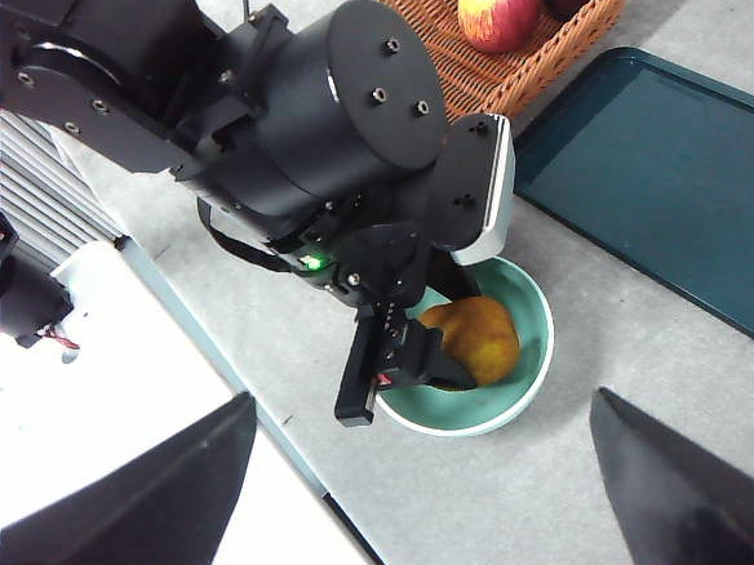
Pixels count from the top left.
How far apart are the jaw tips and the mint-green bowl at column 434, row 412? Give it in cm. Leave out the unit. 25.1
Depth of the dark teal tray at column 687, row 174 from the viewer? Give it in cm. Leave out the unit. 41.9
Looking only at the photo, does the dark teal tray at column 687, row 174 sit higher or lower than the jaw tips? higher
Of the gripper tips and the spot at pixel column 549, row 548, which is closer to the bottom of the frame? the spot at pixel column 549, row 548
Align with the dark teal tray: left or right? right
